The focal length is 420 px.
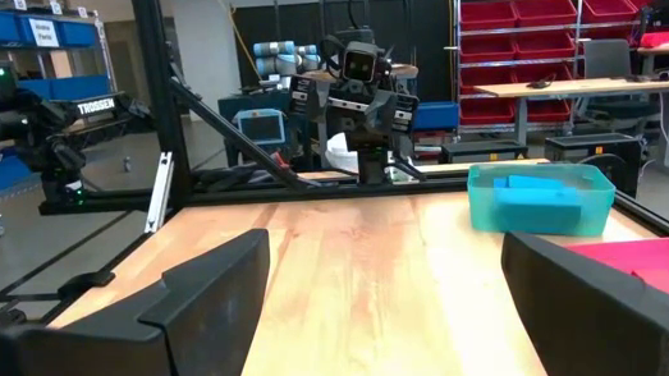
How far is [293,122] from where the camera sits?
9.415 ft

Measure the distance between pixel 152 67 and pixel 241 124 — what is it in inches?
82.50

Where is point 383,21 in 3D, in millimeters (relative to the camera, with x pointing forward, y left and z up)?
(4635, -557, 1904)

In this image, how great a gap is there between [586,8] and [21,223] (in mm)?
5743

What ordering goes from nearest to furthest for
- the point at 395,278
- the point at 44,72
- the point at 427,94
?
the point at 395,278, the point at 44,72, the point at 427,94

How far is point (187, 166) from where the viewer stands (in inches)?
30.63

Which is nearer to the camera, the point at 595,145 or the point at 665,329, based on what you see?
the point at 665,329

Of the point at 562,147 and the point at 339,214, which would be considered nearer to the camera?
the point at 339,214

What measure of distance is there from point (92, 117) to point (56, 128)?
0.13 m

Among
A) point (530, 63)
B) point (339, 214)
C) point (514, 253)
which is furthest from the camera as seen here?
point (530, 63)

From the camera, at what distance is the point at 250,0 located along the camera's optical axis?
4980 mm

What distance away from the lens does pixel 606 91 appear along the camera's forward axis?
2.85 metres

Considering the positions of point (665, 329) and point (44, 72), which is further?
point (44, 72)

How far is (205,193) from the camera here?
2.637ft

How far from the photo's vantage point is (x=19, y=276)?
2486mm

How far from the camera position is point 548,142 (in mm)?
2449

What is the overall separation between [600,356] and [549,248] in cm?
2.5

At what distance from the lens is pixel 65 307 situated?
48.9 cm

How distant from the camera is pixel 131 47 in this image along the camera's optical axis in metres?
4.71

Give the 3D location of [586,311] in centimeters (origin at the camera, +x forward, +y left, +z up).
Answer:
(7.5, -4.7, -2.3)

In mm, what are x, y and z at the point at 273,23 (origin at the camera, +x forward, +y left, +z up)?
(4895, 727, 1958)

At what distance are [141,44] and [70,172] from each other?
0.993ft

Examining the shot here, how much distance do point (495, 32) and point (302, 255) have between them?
4.37 metres
